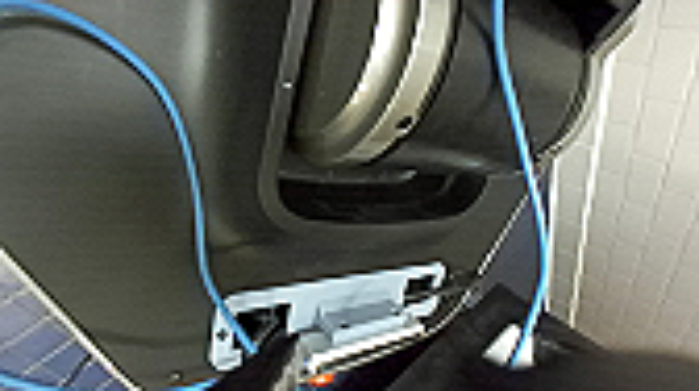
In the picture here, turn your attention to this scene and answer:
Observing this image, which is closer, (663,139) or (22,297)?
(22,297)

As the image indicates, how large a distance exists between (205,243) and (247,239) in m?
0.024

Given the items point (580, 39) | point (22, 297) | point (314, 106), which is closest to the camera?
point (314, 106)

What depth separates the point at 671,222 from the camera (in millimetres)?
987

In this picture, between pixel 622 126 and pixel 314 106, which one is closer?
pixel 314 106

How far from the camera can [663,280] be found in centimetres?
110.3

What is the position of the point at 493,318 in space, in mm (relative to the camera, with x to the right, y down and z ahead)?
(337, 255, 843)

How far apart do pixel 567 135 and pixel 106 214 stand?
0.262 m

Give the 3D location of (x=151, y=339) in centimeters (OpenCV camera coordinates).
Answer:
(-10.8, 7.5, 20.7)

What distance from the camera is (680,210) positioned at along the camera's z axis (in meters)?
0.952

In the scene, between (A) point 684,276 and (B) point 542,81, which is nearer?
(B) point 542,81

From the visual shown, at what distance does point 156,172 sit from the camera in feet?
0.599

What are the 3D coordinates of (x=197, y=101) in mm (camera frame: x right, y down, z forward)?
(-73, -52, 185)

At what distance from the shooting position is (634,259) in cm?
113.7

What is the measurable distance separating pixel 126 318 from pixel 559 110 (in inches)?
10.43

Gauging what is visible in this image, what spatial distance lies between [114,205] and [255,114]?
80 mm

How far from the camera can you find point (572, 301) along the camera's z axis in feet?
4.745

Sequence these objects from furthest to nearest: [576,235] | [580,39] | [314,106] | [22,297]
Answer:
1. [576,235]
2. [22,297]
3. [580,39]
4. [314,106]

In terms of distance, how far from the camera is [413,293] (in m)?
0.337

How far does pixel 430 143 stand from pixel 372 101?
41 mm

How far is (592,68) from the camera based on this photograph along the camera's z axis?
216mm

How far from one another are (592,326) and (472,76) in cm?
165.6

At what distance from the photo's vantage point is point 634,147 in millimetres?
951
